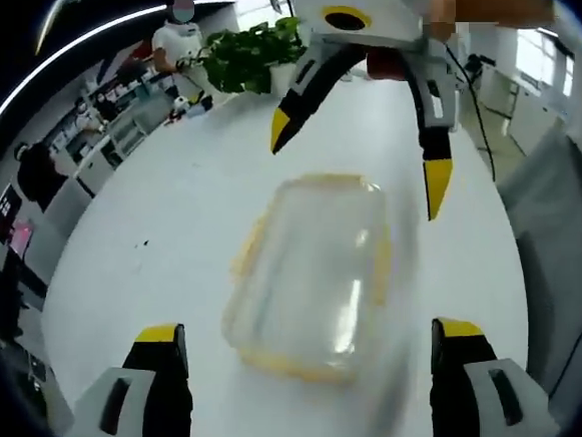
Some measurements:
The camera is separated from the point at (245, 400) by 0.15 m.
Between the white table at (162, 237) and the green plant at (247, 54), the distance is 0.50 m.
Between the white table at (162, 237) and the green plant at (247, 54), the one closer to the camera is the white table.
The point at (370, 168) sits 0.31 m from the camera.
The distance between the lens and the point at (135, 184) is 0.48 m.
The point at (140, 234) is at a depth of 0.34 m.
